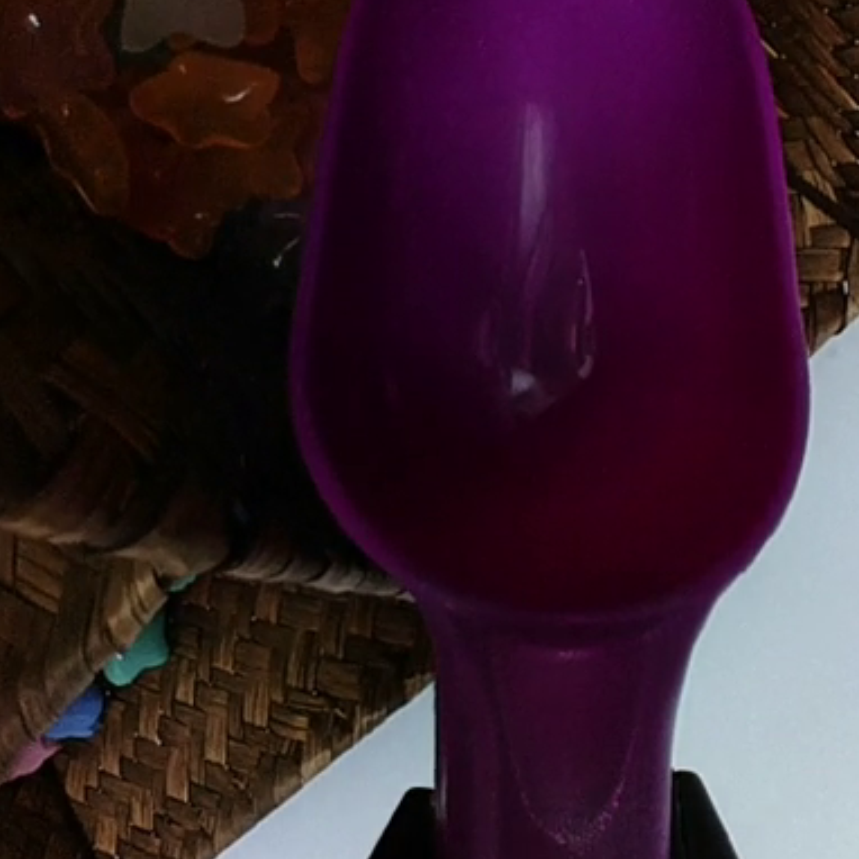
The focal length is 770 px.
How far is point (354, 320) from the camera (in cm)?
8.4
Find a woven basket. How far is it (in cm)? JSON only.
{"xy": [61, 421], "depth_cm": 6.5}
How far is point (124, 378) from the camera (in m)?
0.08
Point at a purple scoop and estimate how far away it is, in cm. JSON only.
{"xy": [552, 369], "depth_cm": 9.3}
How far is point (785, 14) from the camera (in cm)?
10.7
